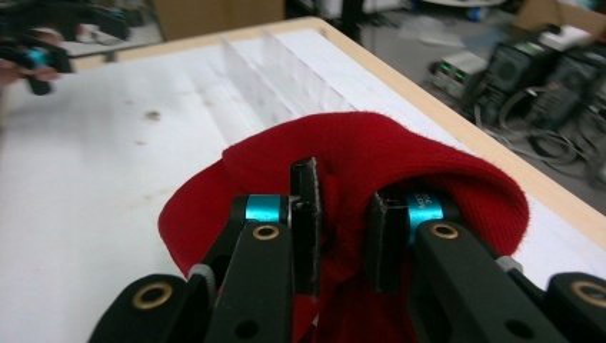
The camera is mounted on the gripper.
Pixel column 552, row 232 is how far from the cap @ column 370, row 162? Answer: Roughly 0.320 metres.
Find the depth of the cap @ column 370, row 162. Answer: Close to 0.084 metres.
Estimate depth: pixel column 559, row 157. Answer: The depth is 1.338 metres.
